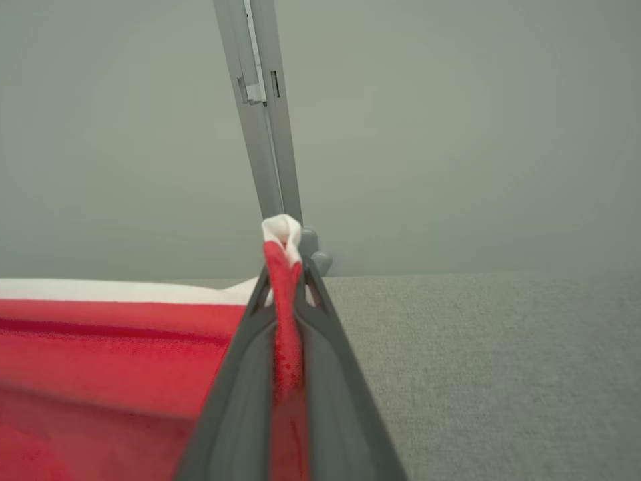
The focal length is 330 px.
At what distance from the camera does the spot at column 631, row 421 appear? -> 203mm
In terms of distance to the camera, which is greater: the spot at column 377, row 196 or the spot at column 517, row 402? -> the spot at column 377, row 196
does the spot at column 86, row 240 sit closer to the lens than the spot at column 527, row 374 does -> no
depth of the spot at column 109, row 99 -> 455mm
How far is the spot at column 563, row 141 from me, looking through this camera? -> 481mm
